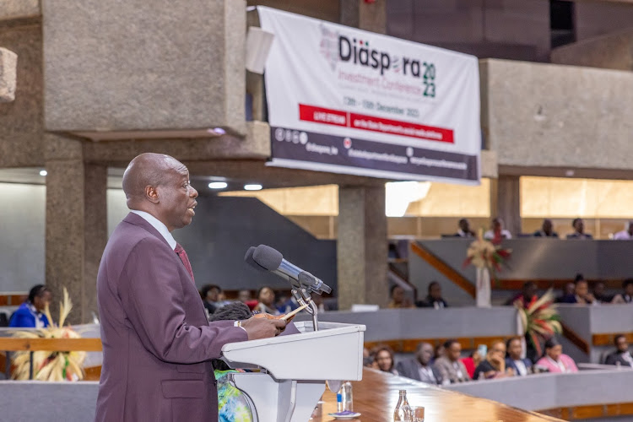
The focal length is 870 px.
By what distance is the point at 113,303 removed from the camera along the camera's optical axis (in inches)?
90.8

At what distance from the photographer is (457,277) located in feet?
45.2

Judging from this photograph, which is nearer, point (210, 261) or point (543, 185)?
point (210, 261)

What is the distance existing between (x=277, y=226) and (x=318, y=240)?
0.81 metres

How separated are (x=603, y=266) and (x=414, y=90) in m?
6.52

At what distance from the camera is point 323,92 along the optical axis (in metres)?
8.50

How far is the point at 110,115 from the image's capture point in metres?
7.55

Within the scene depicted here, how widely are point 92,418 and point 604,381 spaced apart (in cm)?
595

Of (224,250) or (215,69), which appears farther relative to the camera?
(224,250)

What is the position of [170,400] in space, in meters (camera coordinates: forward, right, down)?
(2.28, -0.38, 0.49)

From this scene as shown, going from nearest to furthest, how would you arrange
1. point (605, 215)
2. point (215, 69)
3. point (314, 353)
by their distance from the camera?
point (314, 353) → point (215, 69) → point (605, 215)

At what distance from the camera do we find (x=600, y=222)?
1912 cm

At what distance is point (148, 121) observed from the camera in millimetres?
7484

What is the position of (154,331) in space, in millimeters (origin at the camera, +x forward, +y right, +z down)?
(2191, -408, 302)

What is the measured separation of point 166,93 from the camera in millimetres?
7445

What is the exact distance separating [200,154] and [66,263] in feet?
5.98

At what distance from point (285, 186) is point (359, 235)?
117 cm

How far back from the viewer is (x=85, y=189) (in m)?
8.83

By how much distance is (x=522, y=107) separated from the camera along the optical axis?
11.4 meters

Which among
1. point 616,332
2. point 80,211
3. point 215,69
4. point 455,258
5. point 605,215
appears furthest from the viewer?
point 605,215

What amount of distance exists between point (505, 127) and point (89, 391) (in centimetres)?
766

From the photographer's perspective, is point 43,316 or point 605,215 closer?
point 43,316

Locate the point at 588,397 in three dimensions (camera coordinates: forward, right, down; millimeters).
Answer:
(8867, 2768, 1901)
